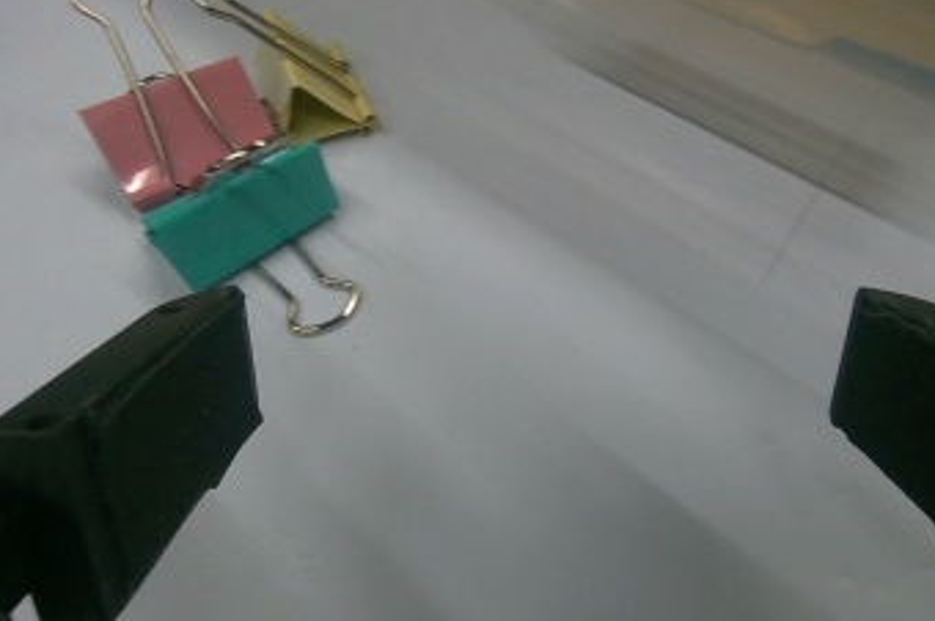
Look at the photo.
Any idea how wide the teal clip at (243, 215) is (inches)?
about 0.8 in
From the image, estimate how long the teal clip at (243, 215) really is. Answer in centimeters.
about 4.1 cm
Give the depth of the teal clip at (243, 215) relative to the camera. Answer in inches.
about 5.4 in
